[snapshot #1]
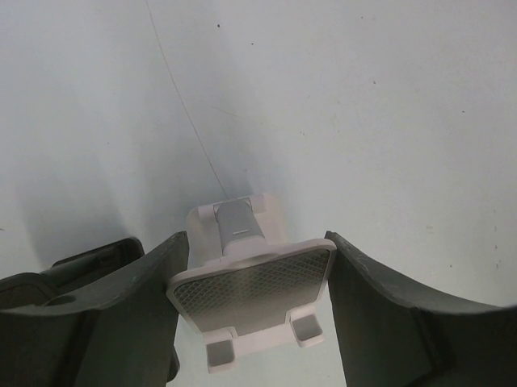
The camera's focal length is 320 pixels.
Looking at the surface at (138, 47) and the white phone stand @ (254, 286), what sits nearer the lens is the white phone stand @ (254, 286).
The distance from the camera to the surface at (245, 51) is 10.5 inches.
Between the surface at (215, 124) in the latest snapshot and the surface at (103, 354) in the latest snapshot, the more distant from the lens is the surface at (215, 124) in the latest snapshot.
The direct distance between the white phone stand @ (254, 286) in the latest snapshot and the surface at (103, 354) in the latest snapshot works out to 2.6 inches.
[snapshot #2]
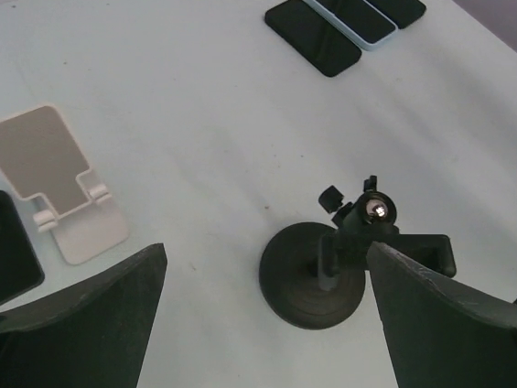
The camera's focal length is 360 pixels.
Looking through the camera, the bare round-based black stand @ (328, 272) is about 7.8 inches away.
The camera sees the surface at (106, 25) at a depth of 20.0 inches.
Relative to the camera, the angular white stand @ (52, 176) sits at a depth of 12.4 inches.
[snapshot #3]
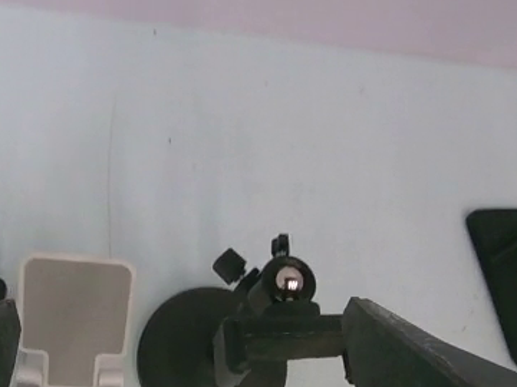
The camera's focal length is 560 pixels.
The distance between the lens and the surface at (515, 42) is 25.2 inches.
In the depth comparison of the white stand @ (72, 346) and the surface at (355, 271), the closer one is the white stand @ (72, 346).
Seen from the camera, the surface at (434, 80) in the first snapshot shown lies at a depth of 10.6 inches.
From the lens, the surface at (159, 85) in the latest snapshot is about 20.9 inches away.
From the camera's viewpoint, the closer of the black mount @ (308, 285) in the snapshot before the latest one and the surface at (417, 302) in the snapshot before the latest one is the surface at (417, 302) in the snapshot before the latest one.
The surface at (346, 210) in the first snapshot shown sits 10.2 inches from the camera.
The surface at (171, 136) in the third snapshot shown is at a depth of 19.9 inches.
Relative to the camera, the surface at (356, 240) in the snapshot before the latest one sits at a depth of 8.0 inches.
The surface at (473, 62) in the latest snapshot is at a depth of 26.0 inches.
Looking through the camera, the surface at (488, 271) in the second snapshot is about 15.7 inches away.
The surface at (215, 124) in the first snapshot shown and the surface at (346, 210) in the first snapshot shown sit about 5.1 inches from each other.
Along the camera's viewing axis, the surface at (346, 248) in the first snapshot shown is 4.7 inches out.
